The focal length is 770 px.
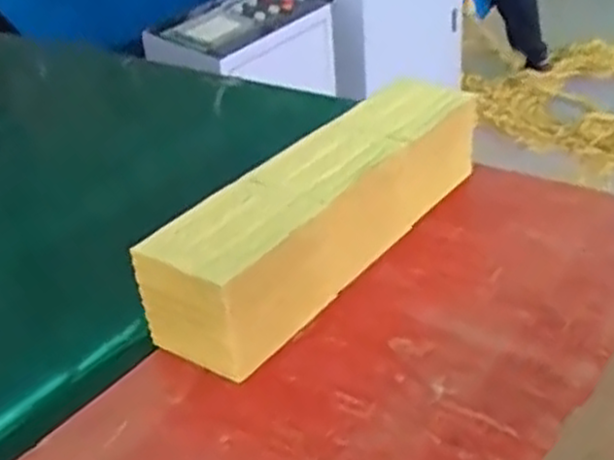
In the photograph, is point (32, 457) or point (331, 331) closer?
point (32, 457)

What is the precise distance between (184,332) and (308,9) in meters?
1.822

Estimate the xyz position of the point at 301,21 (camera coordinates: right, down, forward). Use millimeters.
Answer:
(-16, -616, 2292)

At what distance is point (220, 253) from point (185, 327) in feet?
0.257

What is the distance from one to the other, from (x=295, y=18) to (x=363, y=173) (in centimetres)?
156.6

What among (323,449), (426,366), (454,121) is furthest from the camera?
(454,121)

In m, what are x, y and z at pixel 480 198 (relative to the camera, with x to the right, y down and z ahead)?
(0.217, -0.039, 0.974)

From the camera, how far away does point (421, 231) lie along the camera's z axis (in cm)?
92.9

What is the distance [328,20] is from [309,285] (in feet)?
5.763

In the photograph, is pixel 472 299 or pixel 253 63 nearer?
pixel 472 299

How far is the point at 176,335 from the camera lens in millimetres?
740

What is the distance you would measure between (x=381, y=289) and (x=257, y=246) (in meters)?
0.174

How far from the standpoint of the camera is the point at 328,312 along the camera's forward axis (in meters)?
0.811

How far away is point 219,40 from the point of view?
2.158m

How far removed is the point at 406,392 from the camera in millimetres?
717

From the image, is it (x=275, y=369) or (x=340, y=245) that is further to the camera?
(x=340, y=245)

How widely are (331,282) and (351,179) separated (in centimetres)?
11.4

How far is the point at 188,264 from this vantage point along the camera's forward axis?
71.0cm

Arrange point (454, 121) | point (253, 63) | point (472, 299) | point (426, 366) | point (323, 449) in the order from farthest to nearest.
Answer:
point (253, 63)
point (454, 121)
point (472, 299)
point (426, 366)
point (323, 449)

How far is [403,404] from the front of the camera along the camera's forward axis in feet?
2.312

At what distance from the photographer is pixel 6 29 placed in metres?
2.239

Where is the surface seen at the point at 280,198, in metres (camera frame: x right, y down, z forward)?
(-0.027, -0.032, 0.796)

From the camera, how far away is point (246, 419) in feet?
2.280
